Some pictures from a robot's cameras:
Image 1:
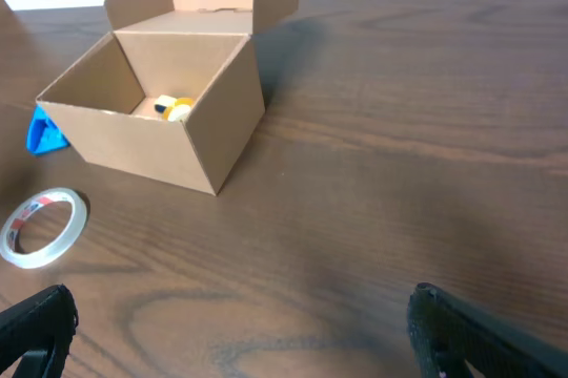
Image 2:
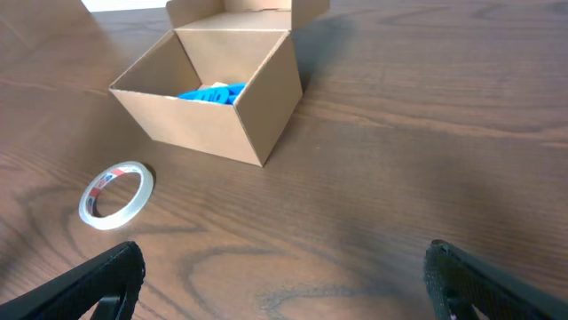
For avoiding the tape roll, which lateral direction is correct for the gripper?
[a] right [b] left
a

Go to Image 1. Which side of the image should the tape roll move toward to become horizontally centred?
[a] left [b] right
b

